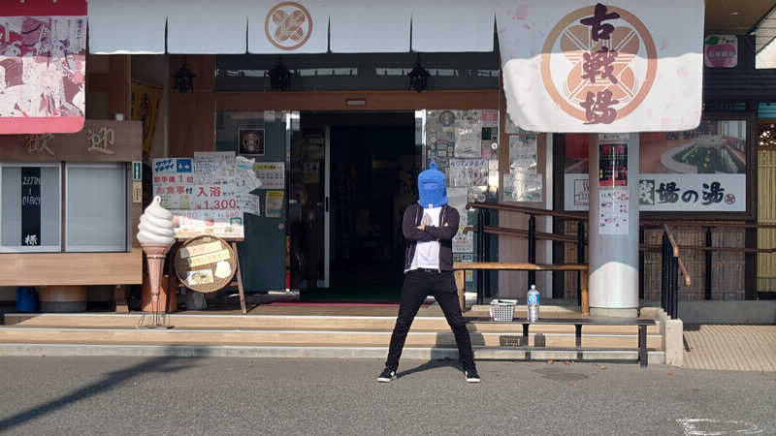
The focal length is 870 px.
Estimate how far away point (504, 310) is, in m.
8.54
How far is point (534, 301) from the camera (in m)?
8.43
